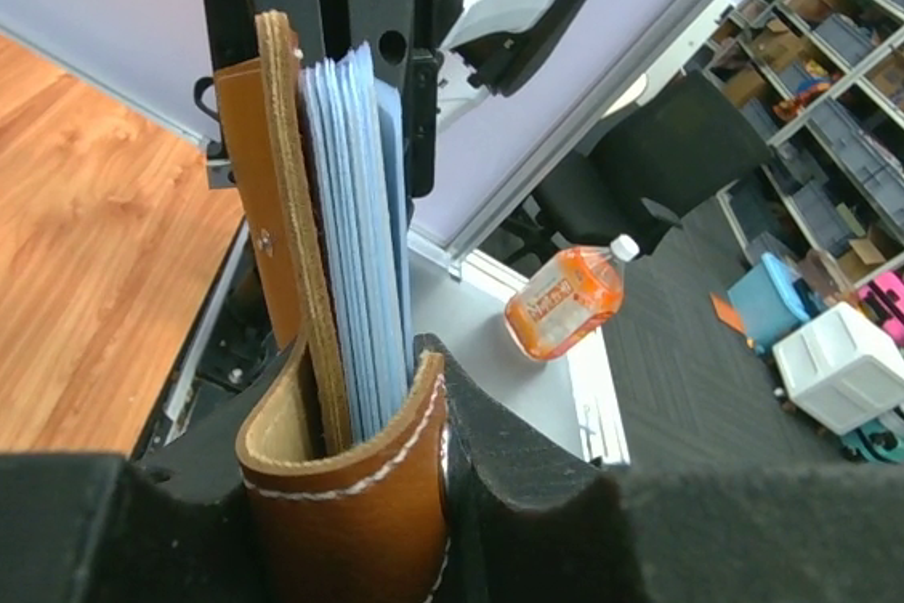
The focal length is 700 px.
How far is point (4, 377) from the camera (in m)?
0.53
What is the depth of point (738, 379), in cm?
341.9
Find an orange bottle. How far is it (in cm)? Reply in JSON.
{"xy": [568, 300], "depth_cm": 88.6}
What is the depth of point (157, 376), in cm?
61.1
